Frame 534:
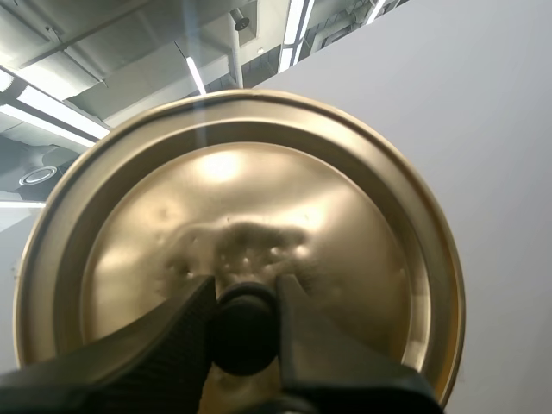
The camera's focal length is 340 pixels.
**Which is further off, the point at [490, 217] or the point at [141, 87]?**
the point at [141, 87]

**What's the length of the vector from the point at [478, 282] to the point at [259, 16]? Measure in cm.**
approximately 327.5 cm

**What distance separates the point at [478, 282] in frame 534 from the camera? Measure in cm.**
approximately 42.9 cm

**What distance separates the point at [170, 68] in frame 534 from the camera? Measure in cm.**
approximately 304.0 cm

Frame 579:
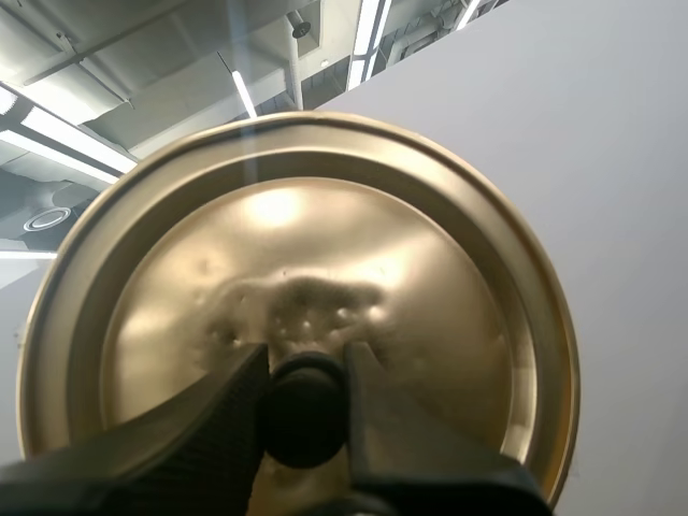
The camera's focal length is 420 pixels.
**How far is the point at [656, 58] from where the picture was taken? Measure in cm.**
approximately 44.4 cm

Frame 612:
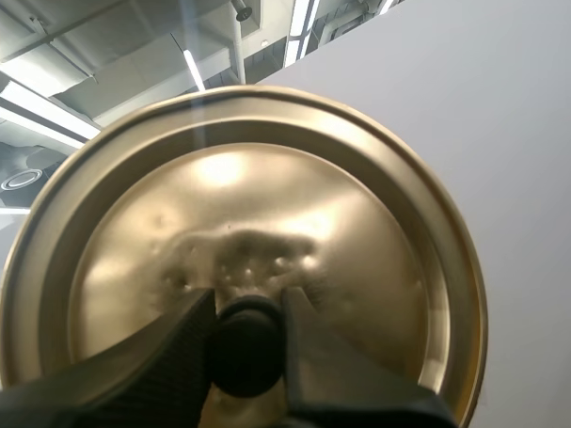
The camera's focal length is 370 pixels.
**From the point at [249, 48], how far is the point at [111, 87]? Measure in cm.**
approximately 133.1 cm

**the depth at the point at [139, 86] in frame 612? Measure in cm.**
approximately 318.3 cm

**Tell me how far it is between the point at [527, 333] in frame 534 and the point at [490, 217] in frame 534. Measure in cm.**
approximately 16.4 cm

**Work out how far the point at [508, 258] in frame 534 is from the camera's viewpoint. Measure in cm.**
approximately 43.2 cm

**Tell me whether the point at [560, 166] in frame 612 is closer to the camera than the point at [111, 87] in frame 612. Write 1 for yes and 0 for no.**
1

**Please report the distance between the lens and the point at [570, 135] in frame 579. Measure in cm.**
approximately 43.9 cm

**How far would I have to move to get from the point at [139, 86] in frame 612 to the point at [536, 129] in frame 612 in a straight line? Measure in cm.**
approximately 332.9 cm

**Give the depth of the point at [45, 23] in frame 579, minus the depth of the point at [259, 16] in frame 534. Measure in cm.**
-105.0 cm

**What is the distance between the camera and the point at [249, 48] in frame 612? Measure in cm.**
approximately 352.9 cm

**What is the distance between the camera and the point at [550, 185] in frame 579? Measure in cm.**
approximately 43.4 cm

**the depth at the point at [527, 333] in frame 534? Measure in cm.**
approximately 43.9 cm

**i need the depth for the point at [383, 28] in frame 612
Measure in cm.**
approximately 43.5 cm

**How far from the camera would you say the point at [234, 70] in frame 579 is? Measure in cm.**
approximately 302.5 cm

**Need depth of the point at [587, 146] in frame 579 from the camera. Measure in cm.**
approximately 43.8 cm

